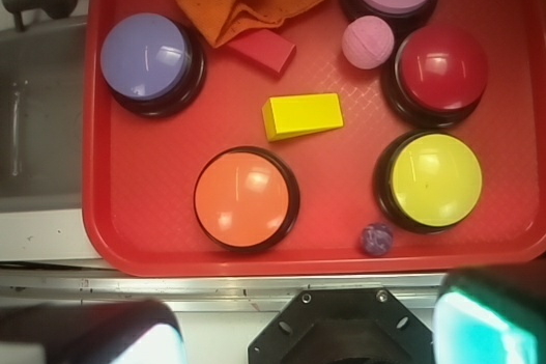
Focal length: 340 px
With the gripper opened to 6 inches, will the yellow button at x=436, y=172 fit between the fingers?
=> Yes
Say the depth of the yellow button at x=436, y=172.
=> Approximately 26.2 centimeters.
